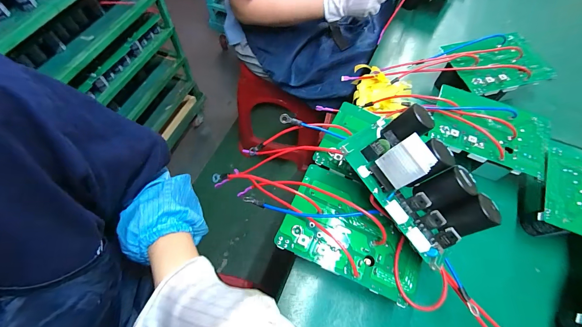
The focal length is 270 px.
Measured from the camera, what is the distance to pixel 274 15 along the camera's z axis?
0.588 m

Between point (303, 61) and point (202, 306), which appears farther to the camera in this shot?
point (303, 61)

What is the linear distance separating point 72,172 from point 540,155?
1.723 feet

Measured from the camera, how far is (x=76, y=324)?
20.4 cm

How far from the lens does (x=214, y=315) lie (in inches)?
8.33

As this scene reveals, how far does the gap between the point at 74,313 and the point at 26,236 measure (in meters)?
0.073

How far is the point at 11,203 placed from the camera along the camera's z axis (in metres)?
0.163

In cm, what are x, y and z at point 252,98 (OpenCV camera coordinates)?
(-13.9, -23.4, 98.1)

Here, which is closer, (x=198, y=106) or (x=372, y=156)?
(x=372, y=156)

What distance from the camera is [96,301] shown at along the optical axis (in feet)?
0.742

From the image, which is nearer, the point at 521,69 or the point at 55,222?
the point at 55,222

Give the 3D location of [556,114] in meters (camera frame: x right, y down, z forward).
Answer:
(0.477, -0.088, 0.491)

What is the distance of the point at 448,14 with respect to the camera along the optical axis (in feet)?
1.956

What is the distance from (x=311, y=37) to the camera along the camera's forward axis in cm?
69.1

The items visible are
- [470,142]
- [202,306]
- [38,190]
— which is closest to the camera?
[38,190]

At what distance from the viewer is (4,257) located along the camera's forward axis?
0.161 metres

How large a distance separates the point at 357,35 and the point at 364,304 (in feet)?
1.962

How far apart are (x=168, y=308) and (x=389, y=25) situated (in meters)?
0.604

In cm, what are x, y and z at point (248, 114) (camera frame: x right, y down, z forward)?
(-16.5, -19.0, 105.4)

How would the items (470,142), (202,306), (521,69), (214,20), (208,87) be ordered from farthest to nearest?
1. (208,87)
2. (214,20)
3. (521,69)
4. (470,142)
5. (202,306)

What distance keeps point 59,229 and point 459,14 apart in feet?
2.544

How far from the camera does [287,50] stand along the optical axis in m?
0.706

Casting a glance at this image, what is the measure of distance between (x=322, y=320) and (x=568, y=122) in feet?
1.834
